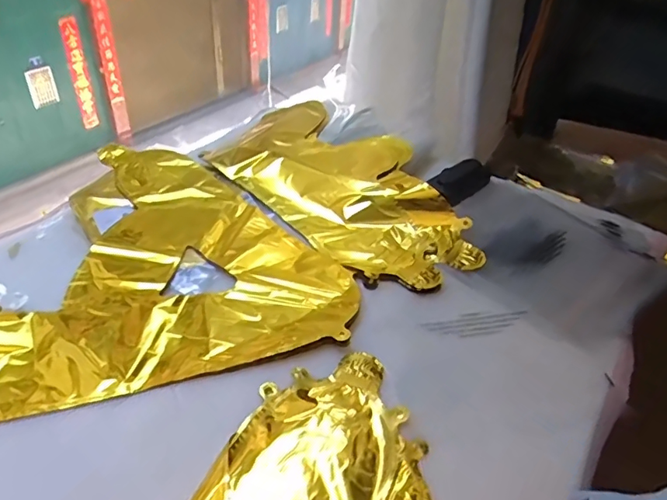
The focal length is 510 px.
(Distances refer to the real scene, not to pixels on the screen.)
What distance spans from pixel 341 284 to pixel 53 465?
0.294 metres

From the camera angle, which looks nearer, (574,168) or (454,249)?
(454,249)

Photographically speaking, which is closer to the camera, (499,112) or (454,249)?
(454,249)

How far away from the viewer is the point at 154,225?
0.581 meters

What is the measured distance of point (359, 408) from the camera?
0.418m

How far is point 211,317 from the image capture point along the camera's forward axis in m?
0.493

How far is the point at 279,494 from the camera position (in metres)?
0.362

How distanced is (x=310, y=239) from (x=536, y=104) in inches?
33.71

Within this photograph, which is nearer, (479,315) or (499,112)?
(479,315)

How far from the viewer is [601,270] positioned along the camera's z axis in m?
0.572

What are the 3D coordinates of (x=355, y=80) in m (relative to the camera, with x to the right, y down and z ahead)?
(0.043, -0.333, 1.008)

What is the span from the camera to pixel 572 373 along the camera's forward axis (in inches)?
18.15

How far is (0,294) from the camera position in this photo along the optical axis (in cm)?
48.7

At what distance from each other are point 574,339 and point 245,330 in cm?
31.4

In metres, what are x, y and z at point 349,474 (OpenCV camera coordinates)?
(0.011, 0.165, 0.376)

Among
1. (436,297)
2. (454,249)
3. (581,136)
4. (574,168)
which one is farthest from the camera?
(581,136)

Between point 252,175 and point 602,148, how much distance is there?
0.753 metres

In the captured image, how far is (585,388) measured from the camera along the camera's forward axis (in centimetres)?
45.2

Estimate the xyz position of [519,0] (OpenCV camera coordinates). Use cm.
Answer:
(37.1, -50.0, 102.6)

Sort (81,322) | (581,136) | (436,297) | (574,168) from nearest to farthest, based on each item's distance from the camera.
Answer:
(81,322) → (436,297) → (574,168) → (581,136)

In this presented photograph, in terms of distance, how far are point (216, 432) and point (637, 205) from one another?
71.6cm

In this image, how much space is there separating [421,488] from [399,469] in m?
0.021

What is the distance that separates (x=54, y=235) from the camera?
570 millimetres
